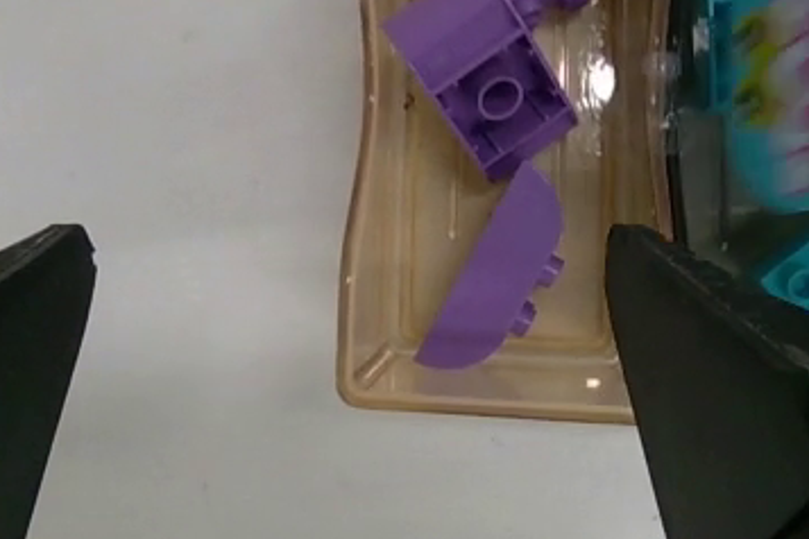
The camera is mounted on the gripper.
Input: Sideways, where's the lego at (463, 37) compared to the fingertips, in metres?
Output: 0.029 m to the right
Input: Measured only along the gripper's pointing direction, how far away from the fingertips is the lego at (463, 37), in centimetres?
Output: approximately 8.7 cm
